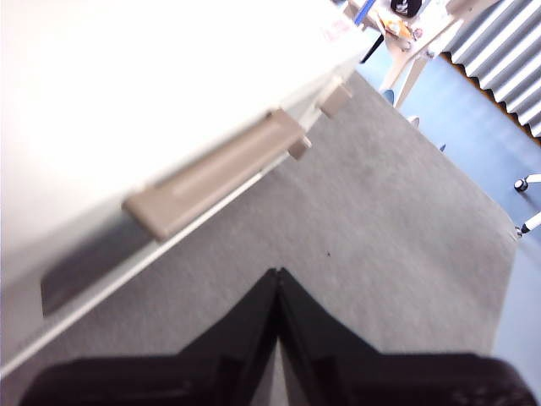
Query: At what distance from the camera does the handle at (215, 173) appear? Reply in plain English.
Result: Maybe 21.9 centimetres.
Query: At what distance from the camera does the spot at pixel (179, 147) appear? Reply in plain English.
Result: Maybe 20.3 centimetres.
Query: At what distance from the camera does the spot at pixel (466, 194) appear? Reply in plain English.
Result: Maybe 67.5 centimetres.
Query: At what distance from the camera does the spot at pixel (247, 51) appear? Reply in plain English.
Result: Maybe 26.2 centimetres.
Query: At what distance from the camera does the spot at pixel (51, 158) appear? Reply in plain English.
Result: Maybe 16.6 centimetres.
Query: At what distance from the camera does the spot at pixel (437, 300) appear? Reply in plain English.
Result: Maybe 51.5 centimetres.
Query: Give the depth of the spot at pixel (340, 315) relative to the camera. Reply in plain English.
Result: Estimated at 43.6 centimetres.
